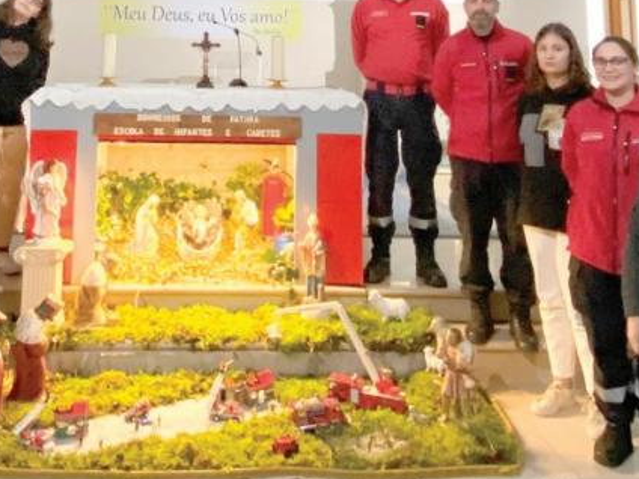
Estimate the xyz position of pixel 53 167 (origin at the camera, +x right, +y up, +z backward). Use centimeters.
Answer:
(-121, 32, -357)

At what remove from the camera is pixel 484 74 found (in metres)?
3.57

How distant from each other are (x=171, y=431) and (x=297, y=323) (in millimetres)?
859

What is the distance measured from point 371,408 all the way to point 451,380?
0.32 metres

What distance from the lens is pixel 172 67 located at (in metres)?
6.42

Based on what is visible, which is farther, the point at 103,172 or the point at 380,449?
the point at 103,172

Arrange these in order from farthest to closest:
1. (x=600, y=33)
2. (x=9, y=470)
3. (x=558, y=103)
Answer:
1. (x=600, y=33)
2. (x=558, y=103)
3. (x=9, y=470)

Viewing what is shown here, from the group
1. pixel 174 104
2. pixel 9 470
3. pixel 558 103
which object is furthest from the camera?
pixel 174 104

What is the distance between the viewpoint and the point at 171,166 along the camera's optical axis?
4256 millimetres

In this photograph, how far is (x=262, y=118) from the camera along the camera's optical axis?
3919 mm

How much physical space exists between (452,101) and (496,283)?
1062 mm

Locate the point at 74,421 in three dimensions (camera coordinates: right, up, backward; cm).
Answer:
(-90, -67, -288)

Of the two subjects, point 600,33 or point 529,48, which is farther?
point 600,33

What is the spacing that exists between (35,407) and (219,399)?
2.29ft

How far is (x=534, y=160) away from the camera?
10.2 feet

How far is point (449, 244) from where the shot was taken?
15.5 feet

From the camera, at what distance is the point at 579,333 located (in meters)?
3.00

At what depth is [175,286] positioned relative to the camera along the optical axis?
3.90 meters

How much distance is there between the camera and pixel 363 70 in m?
4.15

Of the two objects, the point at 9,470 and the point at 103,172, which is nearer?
the point at 9,470

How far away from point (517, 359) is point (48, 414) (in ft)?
6.67

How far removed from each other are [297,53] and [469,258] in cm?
340

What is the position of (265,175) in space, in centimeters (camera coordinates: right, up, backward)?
(-29, 34, -424)
